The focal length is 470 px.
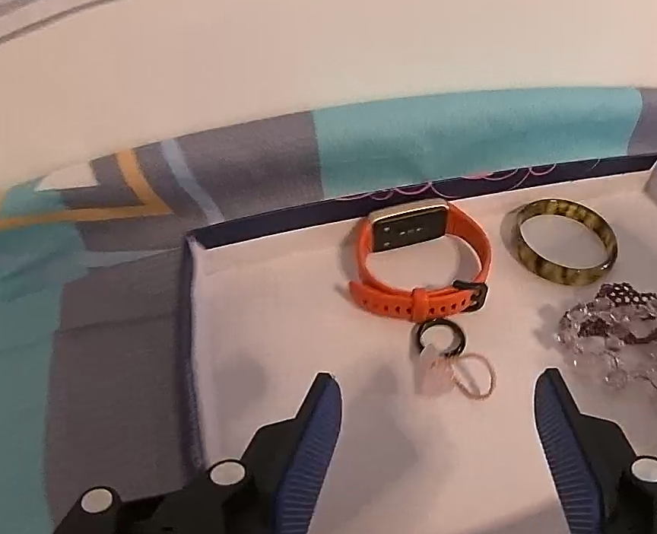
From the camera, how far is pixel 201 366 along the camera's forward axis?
7.67 inches

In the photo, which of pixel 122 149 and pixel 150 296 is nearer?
pixel 150 296

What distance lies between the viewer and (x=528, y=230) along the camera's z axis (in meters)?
0.244

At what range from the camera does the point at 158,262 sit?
257 mm

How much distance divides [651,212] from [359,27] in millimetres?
219

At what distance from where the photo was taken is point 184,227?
0.945 ft

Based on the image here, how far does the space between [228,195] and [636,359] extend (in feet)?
0.806

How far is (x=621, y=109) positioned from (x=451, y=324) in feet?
0.770

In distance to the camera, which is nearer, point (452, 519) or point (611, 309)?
point (452, 519)

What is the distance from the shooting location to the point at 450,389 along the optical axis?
186mm

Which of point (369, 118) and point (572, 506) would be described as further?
point (369, 118)

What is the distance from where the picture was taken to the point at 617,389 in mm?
173

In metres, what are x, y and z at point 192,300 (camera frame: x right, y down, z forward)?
(-0.064, 0.015, 0.210)

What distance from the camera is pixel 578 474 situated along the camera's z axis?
0.241 feet

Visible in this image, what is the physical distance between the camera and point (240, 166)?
273mm

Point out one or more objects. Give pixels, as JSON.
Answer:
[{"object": "black ring", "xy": [442, 338]}]

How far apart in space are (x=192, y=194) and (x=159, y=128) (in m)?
0.047

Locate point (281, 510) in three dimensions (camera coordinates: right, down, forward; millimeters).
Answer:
(-10, 43, 75)
